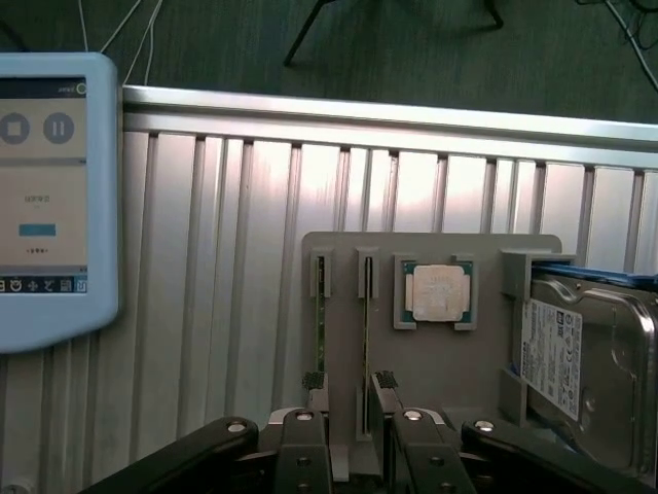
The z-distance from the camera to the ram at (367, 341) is 31.5 centimeters.
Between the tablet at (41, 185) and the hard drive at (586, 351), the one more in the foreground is the hard drive.
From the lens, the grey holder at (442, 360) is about 32.4 centimeters away.
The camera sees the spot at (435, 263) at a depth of 32.2 centimeters.
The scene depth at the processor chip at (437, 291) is 31.0 centimeters.
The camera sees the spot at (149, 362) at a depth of 34.0 centimeters.
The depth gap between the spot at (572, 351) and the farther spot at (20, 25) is 93.3 centimeters.
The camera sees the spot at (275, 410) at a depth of 33.7 centimeters.
